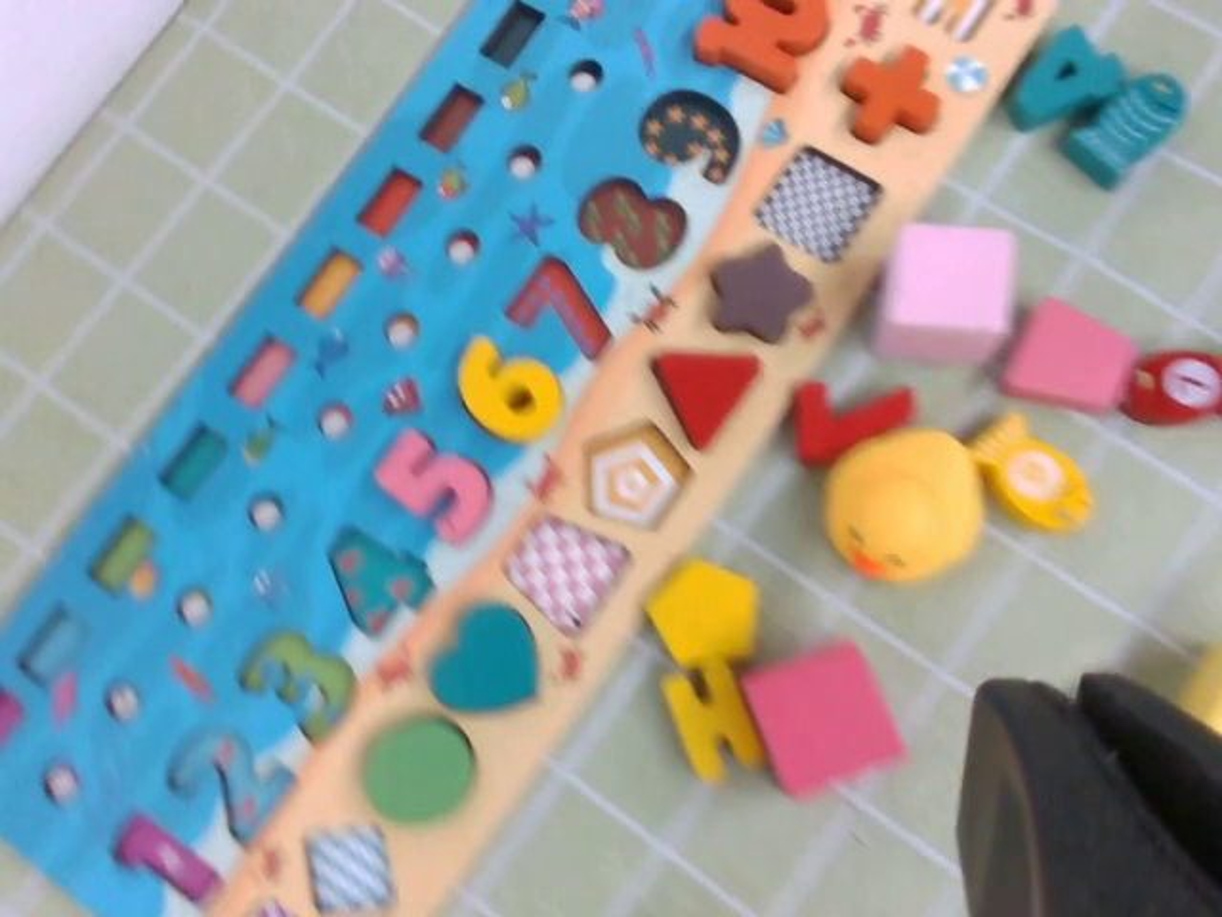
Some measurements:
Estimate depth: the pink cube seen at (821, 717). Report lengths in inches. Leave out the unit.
13.3
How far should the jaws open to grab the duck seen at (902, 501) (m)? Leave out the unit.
0.049
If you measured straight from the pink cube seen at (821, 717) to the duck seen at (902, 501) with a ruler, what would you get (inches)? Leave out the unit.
2.7
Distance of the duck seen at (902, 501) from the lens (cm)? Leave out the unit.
35.2
